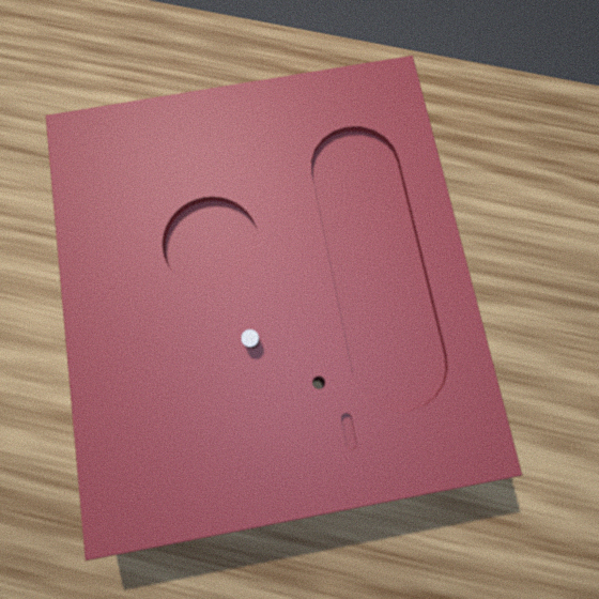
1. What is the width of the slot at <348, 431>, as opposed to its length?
Approximately 0.5 centimeters
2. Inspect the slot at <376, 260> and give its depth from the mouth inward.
Approximately 0.5 centimeters
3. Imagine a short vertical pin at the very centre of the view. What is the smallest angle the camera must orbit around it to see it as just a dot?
Approximately 13 deg
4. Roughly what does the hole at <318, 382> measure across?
Approximately 0.6 centimeters
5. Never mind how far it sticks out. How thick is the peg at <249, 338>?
Approximately 0.7 centimeters
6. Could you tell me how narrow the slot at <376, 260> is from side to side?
Approximately 4.3 centimeters
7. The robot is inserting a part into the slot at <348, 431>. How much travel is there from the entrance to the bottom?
Approximately 0.3 centimeters
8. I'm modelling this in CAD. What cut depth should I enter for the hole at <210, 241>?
Approximately 0.6 centimeters
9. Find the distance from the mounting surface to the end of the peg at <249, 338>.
Approximately 0.8 centimeters
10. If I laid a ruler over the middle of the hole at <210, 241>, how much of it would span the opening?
Approximately 4.5 centimeters
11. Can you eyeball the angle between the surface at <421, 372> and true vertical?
Approximately 90 deg
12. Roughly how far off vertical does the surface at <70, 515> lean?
Approximately 90 deg
